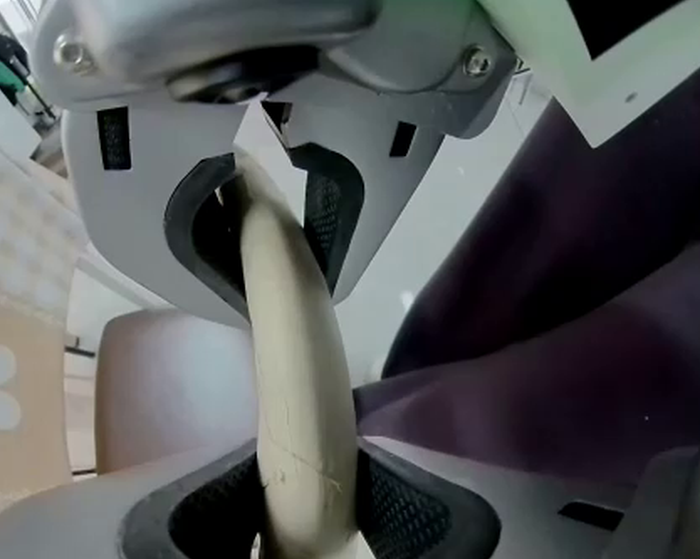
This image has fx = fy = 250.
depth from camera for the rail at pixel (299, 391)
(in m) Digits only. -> 0.069
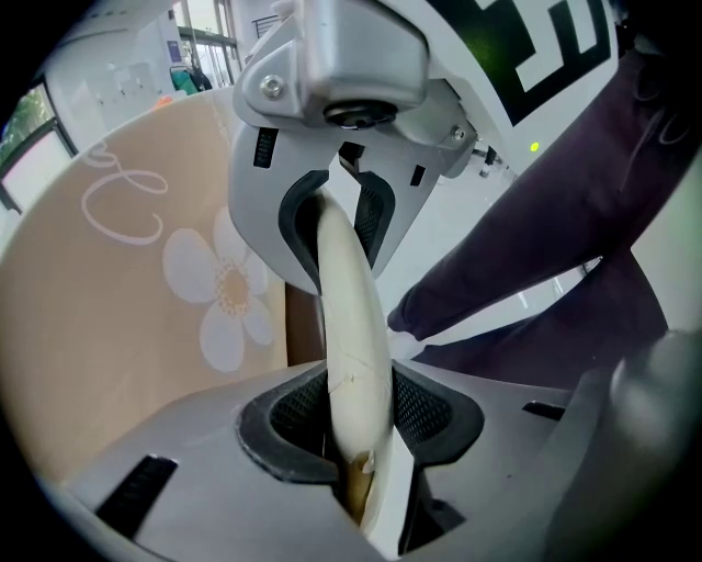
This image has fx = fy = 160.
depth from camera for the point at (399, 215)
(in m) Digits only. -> 0.088
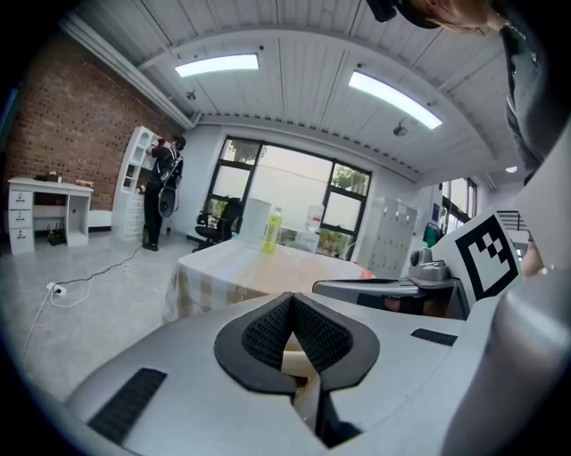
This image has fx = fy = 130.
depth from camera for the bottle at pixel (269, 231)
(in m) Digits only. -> 0.616
